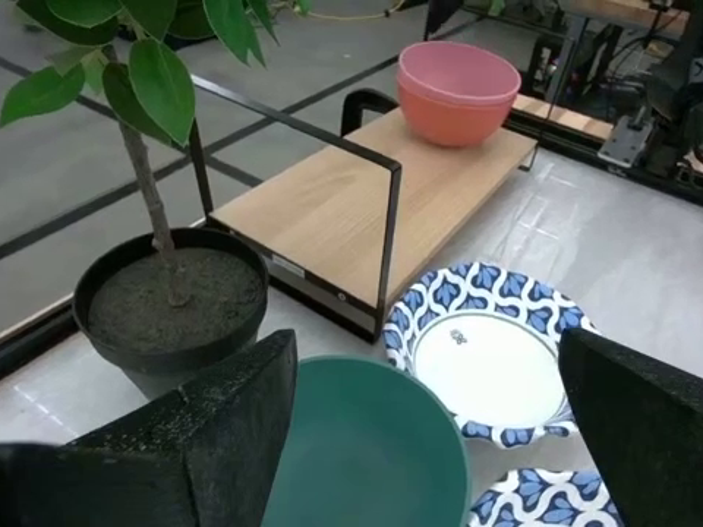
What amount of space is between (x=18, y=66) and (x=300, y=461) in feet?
10.469

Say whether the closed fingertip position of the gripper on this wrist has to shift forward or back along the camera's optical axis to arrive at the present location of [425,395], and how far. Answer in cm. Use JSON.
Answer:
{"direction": "forward", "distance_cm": 19.3}

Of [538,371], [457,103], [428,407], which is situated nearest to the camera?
[428,407]

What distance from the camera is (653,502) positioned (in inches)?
2.82

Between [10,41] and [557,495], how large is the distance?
367.7 cm

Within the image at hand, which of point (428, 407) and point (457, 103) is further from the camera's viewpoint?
point (457, 103)

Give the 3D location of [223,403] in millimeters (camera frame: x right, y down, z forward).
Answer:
(-19, 21, 71)

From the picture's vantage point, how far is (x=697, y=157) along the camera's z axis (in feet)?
2.241

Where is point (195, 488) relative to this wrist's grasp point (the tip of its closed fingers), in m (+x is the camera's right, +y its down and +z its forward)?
(-0.039, 0.009, -0.045)

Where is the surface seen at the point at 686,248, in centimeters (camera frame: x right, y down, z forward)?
(42.5, -2.0, 56.9)

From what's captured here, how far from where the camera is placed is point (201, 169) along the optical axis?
1.457 ft

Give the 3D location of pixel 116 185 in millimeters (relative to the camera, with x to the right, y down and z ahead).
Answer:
(-950, -318, 1996)

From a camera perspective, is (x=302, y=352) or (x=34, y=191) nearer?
(x=302, y=352)

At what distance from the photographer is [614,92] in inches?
103.85

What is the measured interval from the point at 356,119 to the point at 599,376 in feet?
2.379

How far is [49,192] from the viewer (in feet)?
6.308

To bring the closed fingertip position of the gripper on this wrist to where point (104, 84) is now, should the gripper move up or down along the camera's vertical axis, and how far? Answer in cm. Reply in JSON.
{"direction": "up", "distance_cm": 8.8}

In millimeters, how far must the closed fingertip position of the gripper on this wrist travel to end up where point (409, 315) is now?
309

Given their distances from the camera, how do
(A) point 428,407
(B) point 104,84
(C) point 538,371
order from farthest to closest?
(C) point 538,371
(A) point 428,407
(B) point 104,84

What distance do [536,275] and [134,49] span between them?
45.3cm

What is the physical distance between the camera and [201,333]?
31.6cm

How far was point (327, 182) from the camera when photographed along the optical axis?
528 millimetres

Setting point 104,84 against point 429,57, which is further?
point 429,57

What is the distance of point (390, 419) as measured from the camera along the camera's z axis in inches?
12.38

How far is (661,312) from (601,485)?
27.2cm

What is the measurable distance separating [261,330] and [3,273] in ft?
5.089

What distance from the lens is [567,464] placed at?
0.349 m
